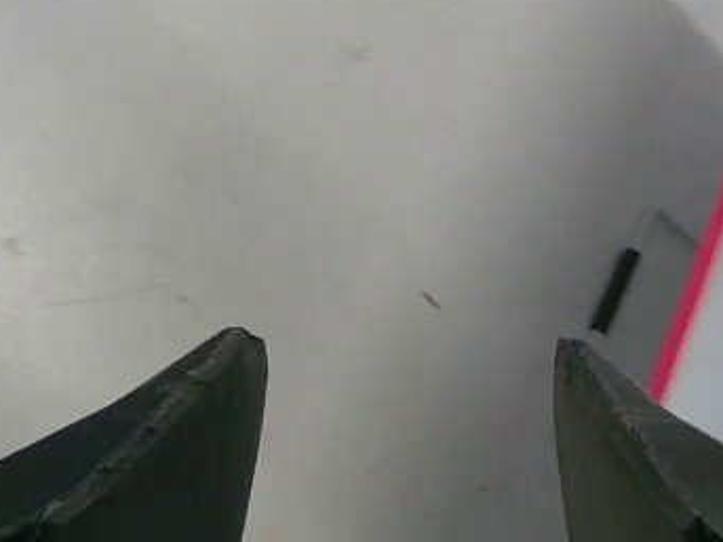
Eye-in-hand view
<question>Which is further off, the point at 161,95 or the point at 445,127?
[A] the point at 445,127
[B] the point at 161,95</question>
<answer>A</answer>
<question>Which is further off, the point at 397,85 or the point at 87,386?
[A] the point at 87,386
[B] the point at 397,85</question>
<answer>B</answer>
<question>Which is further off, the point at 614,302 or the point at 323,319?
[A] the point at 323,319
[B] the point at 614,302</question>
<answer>B</answer>
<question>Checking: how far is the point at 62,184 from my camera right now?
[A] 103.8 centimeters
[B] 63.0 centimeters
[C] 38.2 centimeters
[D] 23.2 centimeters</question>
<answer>C</answer>
